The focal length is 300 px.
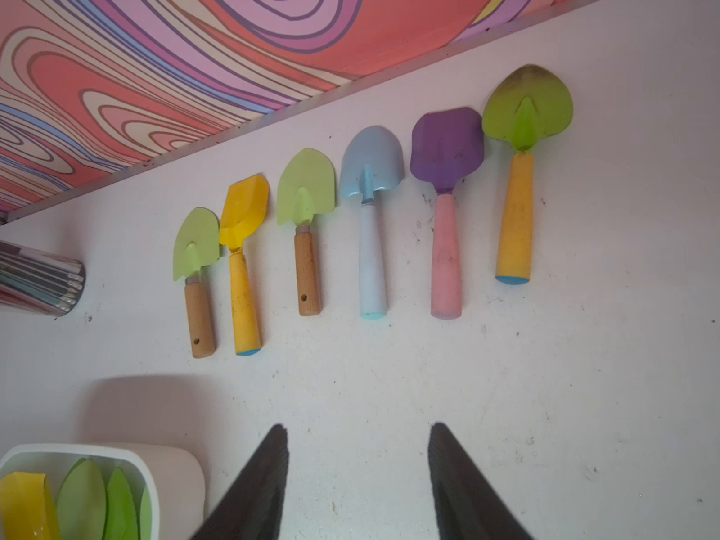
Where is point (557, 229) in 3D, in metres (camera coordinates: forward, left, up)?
(0.263, -0.170, 0.032)

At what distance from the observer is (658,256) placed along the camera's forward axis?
236mm

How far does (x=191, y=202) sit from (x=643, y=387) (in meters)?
0.507

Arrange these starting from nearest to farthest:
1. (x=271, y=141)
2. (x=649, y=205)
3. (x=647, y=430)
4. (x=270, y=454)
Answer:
(x=270, y=454), (x=647, y=430), (x=649, y=205), (x=271, y=141)

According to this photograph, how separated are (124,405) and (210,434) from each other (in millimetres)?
139

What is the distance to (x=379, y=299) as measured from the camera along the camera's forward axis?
27.8 cm

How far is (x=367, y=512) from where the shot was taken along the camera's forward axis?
0.846 feet

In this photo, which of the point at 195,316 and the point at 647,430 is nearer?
the point at 647,430

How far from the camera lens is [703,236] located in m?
0.230

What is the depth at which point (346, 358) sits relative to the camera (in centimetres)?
29.5

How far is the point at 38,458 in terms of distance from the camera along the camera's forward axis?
31.9 centimetres

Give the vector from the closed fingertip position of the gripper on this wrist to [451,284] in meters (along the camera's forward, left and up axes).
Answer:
(0.161, -0.077, 0.039)

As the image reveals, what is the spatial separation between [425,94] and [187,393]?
16.34 inches

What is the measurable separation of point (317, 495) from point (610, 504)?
0.736 feet

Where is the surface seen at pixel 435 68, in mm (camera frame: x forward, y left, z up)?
(341, -85, 212)

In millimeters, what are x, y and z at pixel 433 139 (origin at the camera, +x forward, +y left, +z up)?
(300, -73, 121)

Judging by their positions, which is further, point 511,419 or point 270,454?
point 511,419

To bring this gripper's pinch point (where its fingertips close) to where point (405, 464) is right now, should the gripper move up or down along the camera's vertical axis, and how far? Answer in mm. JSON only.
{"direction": "down", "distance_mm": 103}

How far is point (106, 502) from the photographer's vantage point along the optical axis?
12.46 inches

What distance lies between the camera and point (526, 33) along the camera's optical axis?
31.7 centimetres

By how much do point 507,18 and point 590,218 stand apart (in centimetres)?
23.7

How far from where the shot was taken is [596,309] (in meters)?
0.240

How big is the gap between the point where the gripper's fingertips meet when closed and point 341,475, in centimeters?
21.5

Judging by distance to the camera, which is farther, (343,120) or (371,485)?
(343,120)

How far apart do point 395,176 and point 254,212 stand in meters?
0.162

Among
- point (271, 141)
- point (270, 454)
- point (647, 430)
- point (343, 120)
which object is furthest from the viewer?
point (271, 141)

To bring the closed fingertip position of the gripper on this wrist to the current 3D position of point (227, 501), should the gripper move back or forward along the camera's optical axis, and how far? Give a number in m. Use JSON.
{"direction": "back", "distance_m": 0.030}
